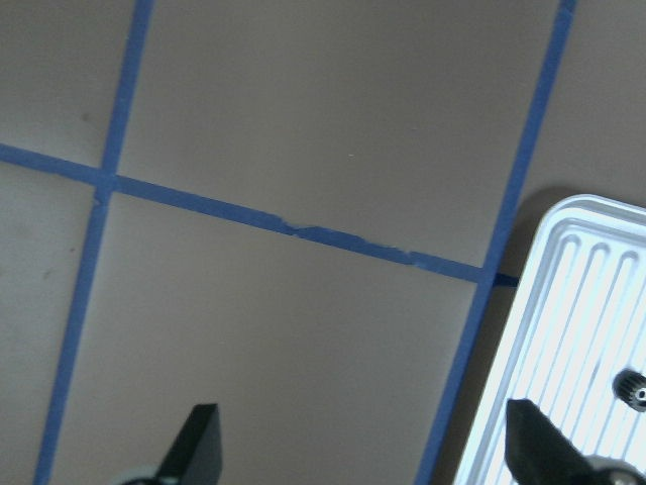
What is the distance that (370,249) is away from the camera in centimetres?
28.6

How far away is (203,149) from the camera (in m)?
0.274

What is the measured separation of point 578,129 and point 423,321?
150mm

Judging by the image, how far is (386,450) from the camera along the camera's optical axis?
303 mm

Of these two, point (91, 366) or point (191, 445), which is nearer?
point (191, 445)

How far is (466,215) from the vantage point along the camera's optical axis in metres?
0.286

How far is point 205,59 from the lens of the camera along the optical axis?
0.267 meters

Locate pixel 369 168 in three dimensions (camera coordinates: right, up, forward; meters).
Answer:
(0.027, 0.044, 0.280)

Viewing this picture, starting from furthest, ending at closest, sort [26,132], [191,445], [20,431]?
1. [20,431]
2. [26,132]
3. [191,445]

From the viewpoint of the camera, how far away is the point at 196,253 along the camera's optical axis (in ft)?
0.922

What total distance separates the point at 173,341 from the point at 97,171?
0.110 metres

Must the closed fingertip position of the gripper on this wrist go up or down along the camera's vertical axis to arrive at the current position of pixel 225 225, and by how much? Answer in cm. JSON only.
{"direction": "up", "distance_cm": 6.8}

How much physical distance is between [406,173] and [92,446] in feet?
0.846

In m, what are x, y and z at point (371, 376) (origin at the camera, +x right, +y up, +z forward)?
(0.030, -0.084, 0.296)

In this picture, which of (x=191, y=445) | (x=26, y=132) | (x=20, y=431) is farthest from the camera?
(x=20, y=431)

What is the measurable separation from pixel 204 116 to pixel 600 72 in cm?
23.6

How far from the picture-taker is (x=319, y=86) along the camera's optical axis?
10.74 inches

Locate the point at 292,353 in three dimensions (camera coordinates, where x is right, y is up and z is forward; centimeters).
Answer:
(-2.0, -6.9, 29.2)

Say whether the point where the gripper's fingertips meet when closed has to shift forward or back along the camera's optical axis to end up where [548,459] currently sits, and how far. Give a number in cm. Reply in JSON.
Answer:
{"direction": "back", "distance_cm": 4.3}

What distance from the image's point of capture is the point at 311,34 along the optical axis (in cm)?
26.9

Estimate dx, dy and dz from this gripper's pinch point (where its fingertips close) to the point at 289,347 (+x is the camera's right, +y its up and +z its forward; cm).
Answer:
(-3.4, -0.7, 13.1)

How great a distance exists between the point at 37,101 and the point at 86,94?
2.8cm

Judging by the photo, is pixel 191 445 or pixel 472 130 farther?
pixel 472 130

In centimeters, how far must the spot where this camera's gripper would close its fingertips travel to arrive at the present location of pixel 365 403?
14.6

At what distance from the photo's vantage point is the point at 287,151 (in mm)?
276

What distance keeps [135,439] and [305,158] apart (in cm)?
20.4
